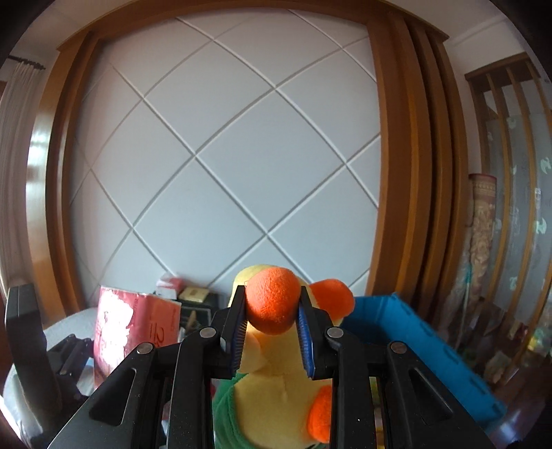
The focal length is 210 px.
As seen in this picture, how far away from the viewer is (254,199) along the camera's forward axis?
0.80m

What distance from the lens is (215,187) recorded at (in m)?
0.78

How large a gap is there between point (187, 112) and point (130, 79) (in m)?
0.44

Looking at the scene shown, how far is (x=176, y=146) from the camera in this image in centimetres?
74.3

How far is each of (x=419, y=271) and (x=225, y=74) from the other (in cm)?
117.4

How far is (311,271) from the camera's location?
2.811 feet

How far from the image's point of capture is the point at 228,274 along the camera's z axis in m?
0.85

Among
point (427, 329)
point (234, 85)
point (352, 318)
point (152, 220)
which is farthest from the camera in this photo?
point (152, 220)

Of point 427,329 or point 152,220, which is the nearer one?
point 427,329

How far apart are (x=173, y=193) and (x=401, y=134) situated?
93.5cm

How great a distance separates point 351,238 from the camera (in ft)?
2.74

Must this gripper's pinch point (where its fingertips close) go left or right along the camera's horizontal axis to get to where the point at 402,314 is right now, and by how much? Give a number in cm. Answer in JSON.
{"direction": "right", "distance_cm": 39.3}

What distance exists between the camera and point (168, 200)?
78.5 cm

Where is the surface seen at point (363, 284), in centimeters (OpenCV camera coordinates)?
(41.2, 21.9, 87.7)

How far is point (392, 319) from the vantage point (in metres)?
0.57

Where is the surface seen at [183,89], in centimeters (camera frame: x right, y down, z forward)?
(-37.4, -62.1, 69.2)

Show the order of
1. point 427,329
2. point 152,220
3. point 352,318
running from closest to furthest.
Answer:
point 427,329, point 352,318, point 152,220

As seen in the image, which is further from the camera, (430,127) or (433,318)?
(433,318)

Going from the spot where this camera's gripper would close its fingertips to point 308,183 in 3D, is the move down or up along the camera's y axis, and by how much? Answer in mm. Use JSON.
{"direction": "up", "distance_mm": 236}

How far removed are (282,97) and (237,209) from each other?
1.599ft

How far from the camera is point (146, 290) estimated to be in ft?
2.80

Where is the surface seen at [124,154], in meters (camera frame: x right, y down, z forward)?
(-0.660, -0.363, 0.733)

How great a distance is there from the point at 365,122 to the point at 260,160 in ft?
1.58

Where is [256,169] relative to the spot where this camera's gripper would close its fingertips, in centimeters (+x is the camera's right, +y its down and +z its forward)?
(-5.6, -28.5, 64.6)

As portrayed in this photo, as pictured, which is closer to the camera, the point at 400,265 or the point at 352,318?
the point at 352,318

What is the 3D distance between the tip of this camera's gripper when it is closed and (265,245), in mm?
703

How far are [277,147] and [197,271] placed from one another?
0.59 metres
